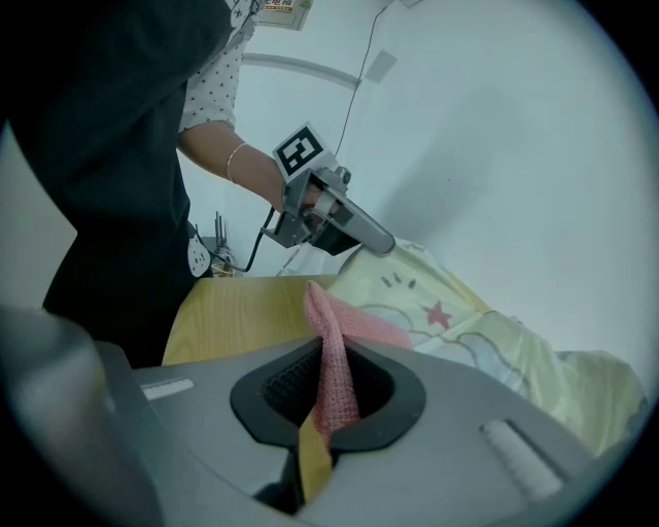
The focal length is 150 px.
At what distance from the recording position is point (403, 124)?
1.638ft

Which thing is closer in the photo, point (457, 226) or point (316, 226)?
point (316, 226)

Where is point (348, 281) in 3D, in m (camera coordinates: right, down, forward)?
(0.021, 0.025, 0.182)

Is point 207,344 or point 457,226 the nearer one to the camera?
point 207,344

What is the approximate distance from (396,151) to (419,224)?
0.343 meters

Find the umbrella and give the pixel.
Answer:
(464, 323)

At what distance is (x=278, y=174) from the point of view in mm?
181

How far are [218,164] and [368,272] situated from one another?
26.4 cm

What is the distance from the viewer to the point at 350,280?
182 millimetres

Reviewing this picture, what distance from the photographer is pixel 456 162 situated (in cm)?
34.8

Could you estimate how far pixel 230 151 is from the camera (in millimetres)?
174

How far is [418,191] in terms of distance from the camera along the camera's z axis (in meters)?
0.492

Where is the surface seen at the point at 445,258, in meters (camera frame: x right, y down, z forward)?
(0.356, -0.004, 0.420)

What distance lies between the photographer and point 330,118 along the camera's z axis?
27.10 inches

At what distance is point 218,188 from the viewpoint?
730 mm

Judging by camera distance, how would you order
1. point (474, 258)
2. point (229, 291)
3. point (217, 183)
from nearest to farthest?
1. point (229, 291)
2. point (474, 258)
3. point (217, 183)

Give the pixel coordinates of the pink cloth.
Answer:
[333, 360]

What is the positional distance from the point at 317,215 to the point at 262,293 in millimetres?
133

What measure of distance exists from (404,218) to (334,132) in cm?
65.2
